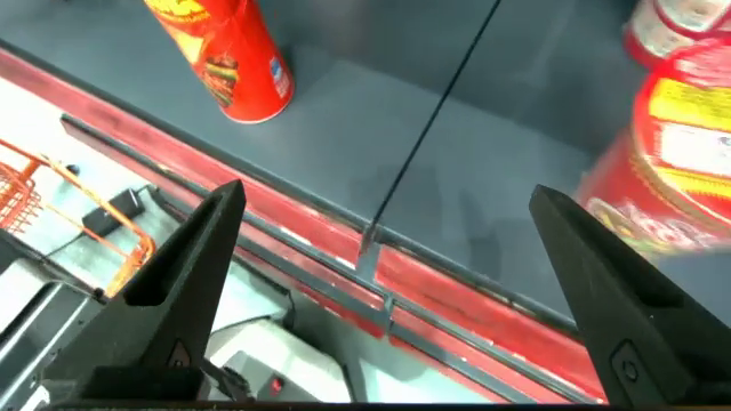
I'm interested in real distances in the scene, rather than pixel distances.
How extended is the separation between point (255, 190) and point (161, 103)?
126 millimetres

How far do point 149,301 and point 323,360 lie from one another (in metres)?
1.156

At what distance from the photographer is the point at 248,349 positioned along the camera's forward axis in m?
1.109

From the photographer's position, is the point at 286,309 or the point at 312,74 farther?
the point at 286,309

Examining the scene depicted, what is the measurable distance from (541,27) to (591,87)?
0.069 m

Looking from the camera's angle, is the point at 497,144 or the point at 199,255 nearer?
the point at 199,255

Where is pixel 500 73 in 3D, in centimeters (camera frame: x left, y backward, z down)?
(-11.1, -30.6, -10.8)

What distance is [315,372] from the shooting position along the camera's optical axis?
108.2 cm

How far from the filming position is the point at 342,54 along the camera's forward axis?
0.328 meters

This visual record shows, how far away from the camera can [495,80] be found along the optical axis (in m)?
0.304

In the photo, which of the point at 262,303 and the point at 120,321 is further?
the point at 262,303

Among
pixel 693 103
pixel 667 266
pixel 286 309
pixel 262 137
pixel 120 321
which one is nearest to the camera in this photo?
pixel 120 321

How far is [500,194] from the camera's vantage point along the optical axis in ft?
0.880

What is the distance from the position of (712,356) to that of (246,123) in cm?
30.8

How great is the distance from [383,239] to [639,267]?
19.3 cm

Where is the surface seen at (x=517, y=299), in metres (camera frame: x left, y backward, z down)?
(-0.099, -0.244, 0.060)

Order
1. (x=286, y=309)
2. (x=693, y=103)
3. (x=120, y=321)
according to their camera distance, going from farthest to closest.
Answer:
(x=286, y=309) > (x=693, y=103) > (x=120, y=321)

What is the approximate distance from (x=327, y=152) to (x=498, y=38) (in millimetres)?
177

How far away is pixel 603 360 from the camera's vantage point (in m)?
0.086

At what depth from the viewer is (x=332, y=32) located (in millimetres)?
339

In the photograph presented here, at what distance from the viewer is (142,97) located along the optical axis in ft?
1.107

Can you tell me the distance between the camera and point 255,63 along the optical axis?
0.847 feet

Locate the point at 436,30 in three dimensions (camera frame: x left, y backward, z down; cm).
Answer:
(-6.3, -32.8, -15.4)
